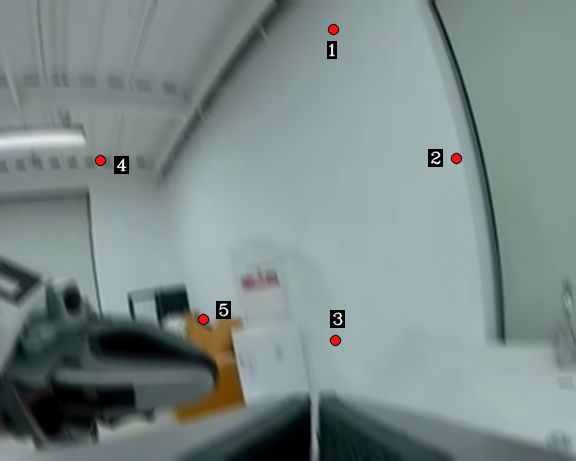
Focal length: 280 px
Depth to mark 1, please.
about 1.25 m

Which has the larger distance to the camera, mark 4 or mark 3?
mark 4

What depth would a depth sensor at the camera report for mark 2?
about 0.83 m

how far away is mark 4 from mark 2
about 4.31 m

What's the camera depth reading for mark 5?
about 3.02 m

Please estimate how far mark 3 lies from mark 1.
about 1.54 m

